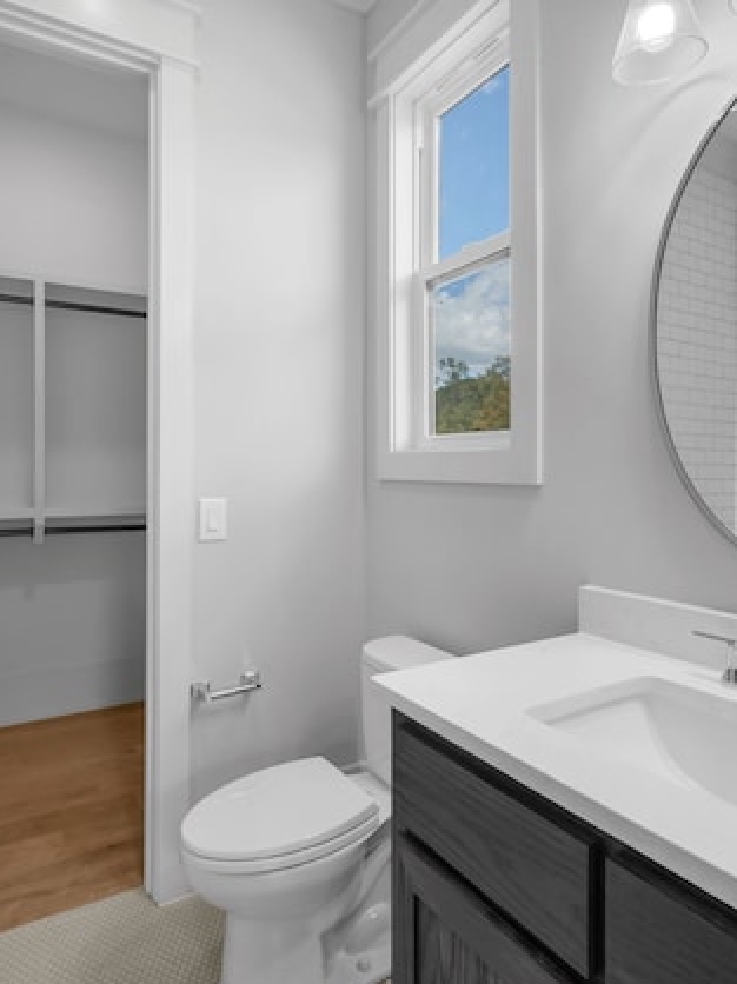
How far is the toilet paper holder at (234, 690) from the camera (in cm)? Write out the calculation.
Endpoints: (191, 695), (261, 680)
Actual size ≈ 20.6 cm
Size in the image = √((261 − 191)² + (695 − 680)²) = 72 px
Focal length ≈ 660 px
Depth = focal length × actual size ÷ size in the image = 660 × 20.6 ÷ 72 = 188.8 cm
